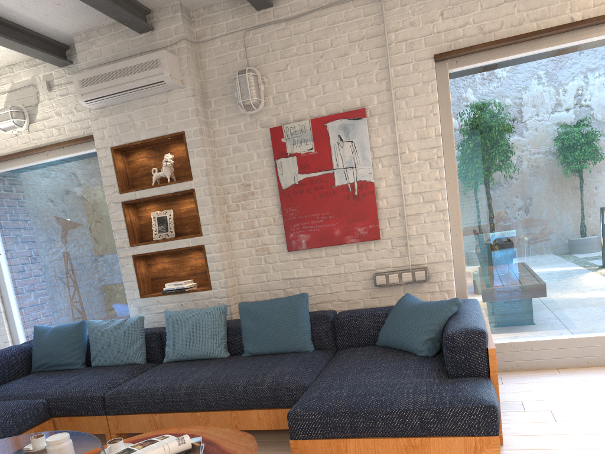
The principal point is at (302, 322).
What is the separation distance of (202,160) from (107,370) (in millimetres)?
1785

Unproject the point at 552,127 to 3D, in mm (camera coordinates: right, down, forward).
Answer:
(1717, -1341, 3544)

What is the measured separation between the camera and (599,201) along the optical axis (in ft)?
11.7

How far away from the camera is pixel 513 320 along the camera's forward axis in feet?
12.7

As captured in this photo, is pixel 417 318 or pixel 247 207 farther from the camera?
pixel 247 207

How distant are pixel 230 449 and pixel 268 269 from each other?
236 centimetres

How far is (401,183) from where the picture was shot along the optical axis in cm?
377

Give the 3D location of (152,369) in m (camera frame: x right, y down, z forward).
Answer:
(-1.11, 0.34, 3.80)

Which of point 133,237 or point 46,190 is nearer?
point 133,237

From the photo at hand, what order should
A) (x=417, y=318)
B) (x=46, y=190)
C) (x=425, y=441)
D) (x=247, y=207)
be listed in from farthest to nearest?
(x=46, y=190)
(x=247, y=207)
(x=417, y=318)
(x=425, y=441)

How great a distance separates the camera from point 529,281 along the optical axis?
3.79 meters

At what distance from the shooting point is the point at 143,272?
4.46m

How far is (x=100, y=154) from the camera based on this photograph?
4235mm

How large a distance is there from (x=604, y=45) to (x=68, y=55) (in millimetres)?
4074

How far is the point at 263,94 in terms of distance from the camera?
3.89 metres

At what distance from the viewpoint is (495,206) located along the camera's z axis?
375 cm

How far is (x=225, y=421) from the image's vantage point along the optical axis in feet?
10.5

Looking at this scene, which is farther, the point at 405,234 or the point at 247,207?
the point at 247,207

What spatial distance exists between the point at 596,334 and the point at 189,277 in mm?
3215

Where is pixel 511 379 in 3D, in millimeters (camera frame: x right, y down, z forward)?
(1509, 409, 3711)

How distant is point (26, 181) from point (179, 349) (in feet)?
7.98

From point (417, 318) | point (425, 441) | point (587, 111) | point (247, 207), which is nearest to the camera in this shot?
point (425, 441)

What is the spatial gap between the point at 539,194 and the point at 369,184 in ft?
3.93
